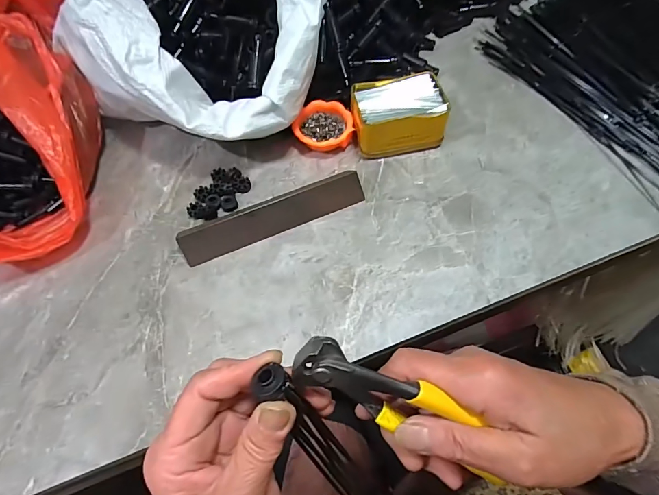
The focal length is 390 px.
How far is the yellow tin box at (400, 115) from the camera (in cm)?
49.1
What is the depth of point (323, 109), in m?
0.490
